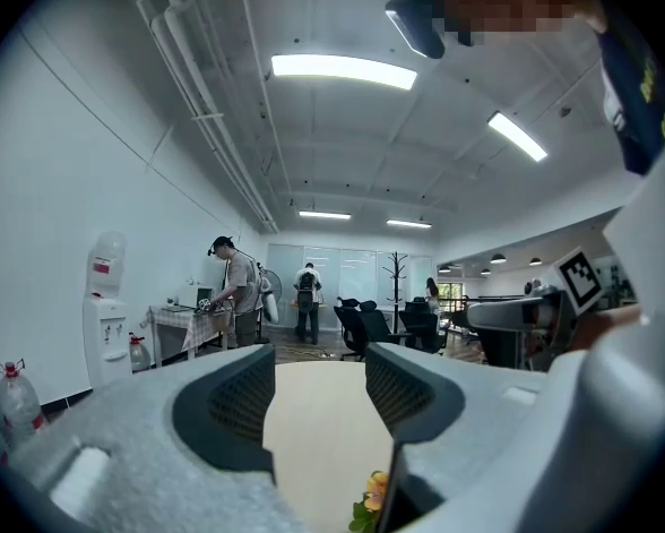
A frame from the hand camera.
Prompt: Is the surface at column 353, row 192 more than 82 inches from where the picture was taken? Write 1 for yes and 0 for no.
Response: 1

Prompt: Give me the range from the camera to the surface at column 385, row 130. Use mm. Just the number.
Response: 2446

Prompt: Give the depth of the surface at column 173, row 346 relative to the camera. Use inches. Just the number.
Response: 59.0

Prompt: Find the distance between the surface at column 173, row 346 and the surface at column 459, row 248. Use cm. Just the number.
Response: 671.7

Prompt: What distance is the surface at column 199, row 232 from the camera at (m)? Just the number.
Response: 2.068

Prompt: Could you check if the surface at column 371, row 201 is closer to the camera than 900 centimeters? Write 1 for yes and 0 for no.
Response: 1

